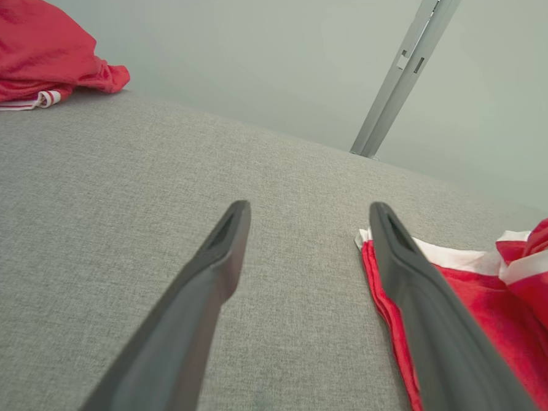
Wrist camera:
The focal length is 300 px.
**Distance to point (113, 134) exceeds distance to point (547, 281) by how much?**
4.9 in behind.

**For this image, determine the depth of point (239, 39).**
I'd estimate 24.1 in.

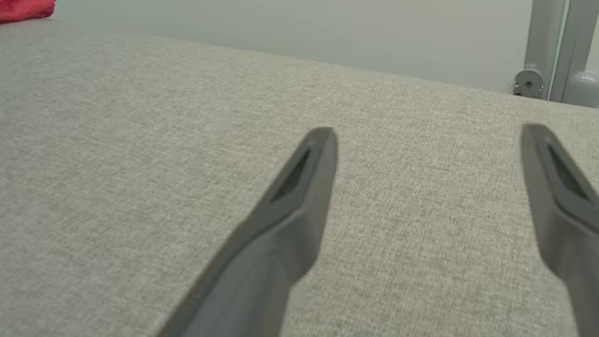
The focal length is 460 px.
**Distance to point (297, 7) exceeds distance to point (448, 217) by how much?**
17.5 in behind.

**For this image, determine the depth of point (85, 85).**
I'd estimate 12.4 in.

